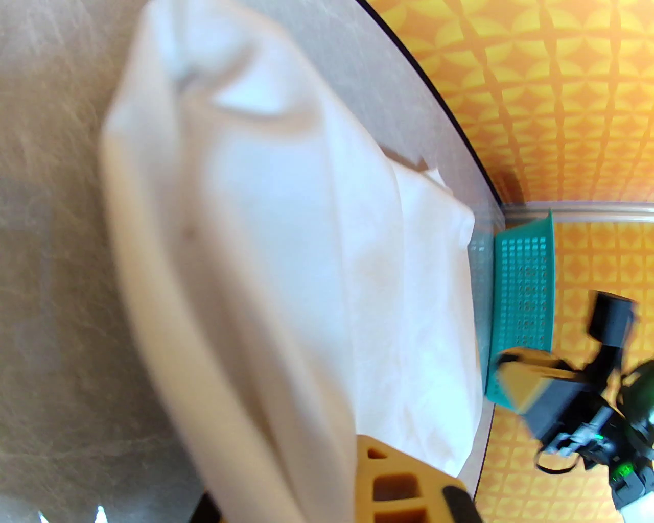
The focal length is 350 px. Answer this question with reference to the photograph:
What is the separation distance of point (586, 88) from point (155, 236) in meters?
0.410

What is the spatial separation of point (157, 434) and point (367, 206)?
0.130m

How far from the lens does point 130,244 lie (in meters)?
0.076

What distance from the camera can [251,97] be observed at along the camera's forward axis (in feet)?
0.337

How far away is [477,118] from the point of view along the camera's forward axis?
1.194 ft

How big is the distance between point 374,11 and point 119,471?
32.0 cm

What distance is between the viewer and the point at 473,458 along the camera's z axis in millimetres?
478

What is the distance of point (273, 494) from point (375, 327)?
0.389ft

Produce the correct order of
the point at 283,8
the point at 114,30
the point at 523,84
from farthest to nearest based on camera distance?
the point at 523,84
the point at 283,8
the point at 114,30

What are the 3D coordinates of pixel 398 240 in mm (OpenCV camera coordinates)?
(38, -16, 181)

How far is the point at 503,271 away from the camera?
1.623 feet

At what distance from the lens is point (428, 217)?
222mm

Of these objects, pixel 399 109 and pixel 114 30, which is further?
pixel 399 109

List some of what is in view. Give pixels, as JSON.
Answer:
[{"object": "white cloth", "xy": [286, 245]}]

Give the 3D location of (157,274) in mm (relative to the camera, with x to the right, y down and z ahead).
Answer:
(-42, 1, 78)

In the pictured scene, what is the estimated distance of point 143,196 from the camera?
79mm

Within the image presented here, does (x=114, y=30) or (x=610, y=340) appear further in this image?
(x=610, y=340)

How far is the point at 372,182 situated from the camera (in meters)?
0.160
